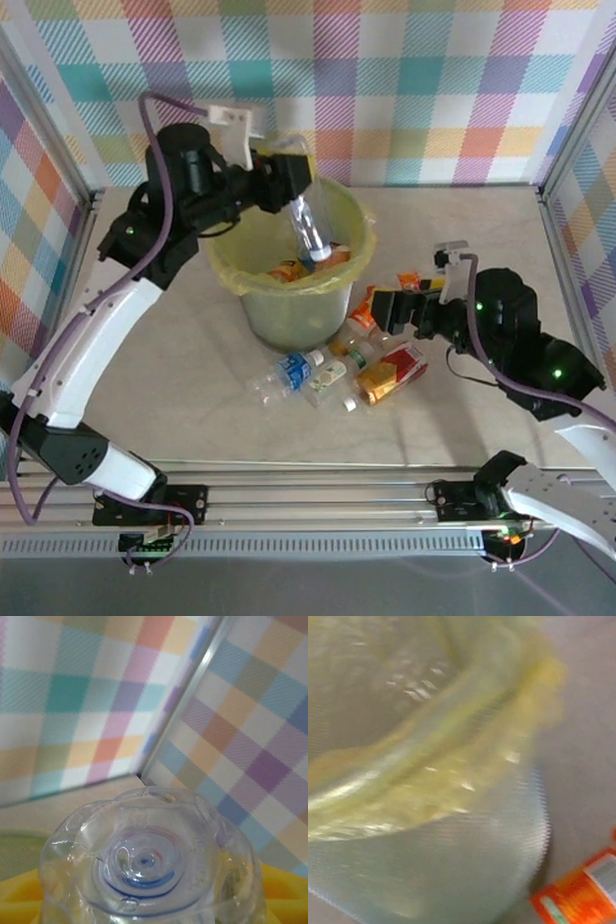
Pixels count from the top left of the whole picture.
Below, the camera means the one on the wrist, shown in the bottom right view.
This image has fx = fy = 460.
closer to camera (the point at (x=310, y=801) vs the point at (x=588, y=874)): point at (x=310, y=801)
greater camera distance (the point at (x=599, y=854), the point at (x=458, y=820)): point at (x=599, y=854)
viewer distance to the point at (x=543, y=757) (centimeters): 52.3
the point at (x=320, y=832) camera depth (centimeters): 19.7
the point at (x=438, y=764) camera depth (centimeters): 21.0
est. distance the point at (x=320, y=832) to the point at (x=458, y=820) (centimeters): 9.3
